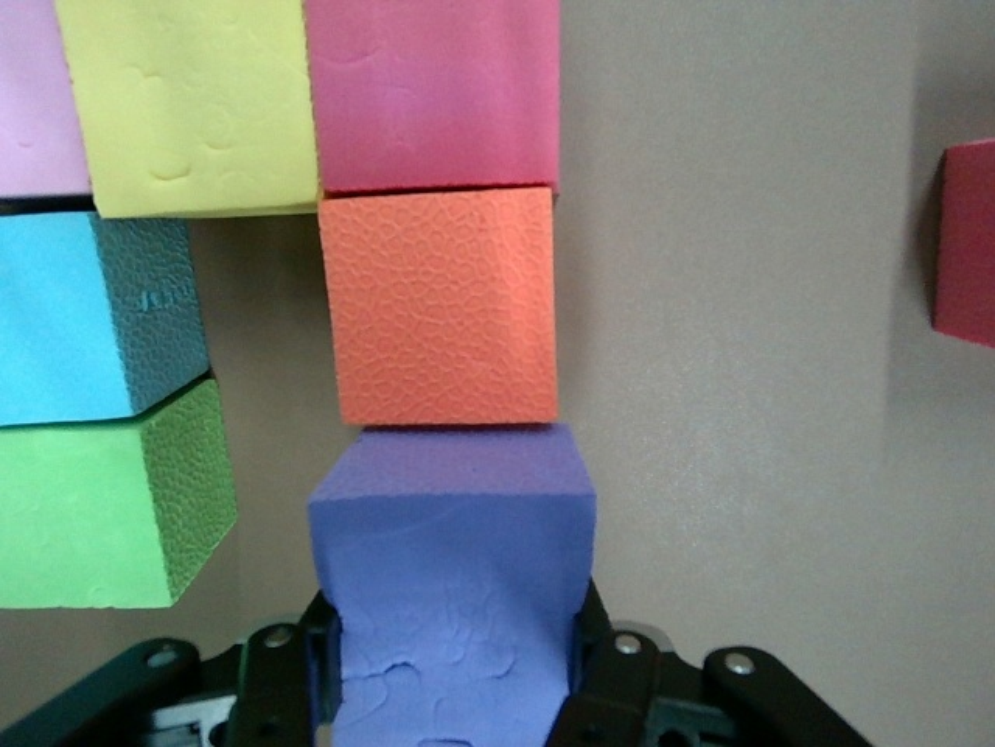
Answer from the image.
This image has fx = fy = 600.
Prompt: Which side of the hot pink block at [966, 287] would you tap to send it away from the middle of the picture, left or right?
Response: Left.

Prompt: In a Ken Burns effect going from the orange block at [440, 276] to the hot pink block at [966, 287], does the view drift left or right?
Response: Right.

